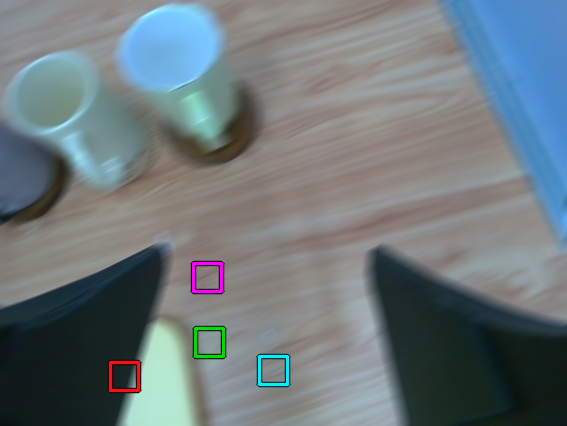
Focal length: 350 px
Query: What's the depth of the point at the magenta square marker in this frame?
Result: 34.7 centimetres
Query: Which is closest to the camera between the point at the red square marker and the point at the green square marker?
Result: the point at the red square marker
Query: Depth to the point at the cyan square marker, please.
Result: 31.8 centimetres
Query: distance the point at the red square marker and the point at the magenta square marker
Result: 23.7 centimetres
